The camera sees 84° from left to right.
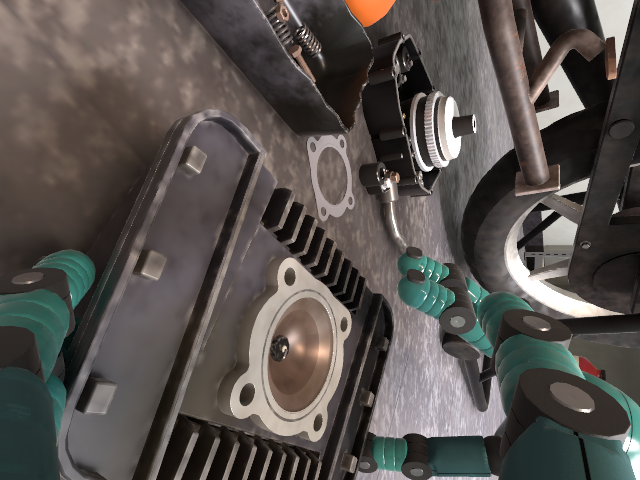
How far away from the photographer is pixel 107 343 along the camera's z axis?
11.2 cm

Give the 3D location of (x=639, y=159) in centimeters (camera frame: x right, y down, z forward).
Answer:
(40.8, -10.3, 45.4)

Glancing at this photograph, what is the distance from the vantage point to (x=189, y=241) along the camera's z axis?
138 millimetres

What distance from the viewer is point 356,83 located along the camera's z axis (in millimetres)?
320

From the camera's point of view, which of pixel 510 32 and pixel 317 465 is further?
pixel 510 32

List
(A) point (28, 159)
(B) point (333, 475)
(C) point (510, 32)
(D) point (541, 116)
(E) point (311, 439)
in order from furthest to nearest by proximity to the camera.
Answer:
1. (D) point (541, 116)
2. (C) point (510, 32)
3. (B) point (333, 475)
4. (E) point (311, 439)
5. (A) point (28, 159)

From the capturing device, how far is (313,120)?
0.925ft

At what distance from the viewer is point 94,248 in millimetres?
151

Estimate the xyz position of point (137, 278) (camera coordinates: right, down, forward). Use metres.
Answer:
(-0.062, 0.013, 0.120)

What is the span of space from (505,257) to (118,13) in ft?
2.29

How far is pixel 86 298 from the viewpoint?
13.0cm

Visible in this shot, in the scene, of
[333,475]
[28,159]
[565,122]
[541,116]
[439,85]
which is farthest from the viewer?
[541,116]

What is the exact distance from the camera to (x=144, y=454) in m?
0.12

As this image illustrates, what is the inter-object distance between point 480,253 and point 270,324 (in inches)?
24.15

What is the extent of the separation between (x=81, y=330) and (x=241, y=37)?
0.20 meters

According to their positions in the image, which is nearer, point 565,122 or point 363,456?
point 363,456

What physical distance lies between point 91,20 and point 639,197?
79.9cm

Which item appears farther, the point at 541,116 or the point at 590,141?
the point at 541,116

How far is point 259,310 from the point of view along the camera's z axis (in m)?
0.16

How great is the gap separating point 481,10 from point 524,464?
1.387 ft

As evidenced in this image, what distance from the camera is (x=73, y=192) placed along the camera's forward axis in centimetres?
17.1

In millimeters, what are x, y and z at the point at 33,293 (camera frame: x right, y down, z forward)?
(-68, 13, 84)

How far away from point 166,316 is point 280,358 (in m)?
0.08
